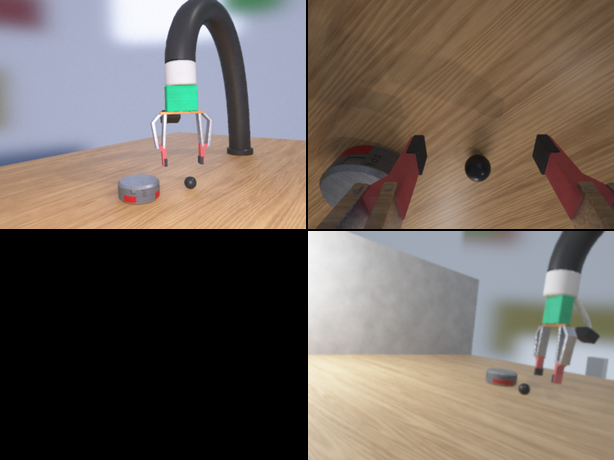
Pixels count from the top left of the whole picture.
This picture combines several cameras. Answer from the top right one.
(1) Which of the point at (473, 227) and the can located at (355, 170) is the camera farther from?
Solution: I'd go with the point at (473, 227).
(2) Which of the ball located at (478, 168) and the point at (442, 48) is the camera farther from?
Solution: I'd go with the ball located at (478, 168).
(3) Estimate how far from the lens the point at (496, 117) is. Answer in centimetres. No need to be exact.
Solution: Estimated at 16cm.
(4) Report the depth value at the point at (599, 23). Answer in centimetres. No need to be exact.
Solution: It's about 12cm away.
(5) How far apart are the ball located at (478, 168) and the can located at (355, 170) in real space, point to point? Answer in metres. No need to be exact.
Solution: The distance is about 0.11m.
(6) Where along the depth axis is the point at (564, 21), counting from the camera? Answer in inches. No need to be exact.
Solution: The camera is 5in from the point at (564, 21).
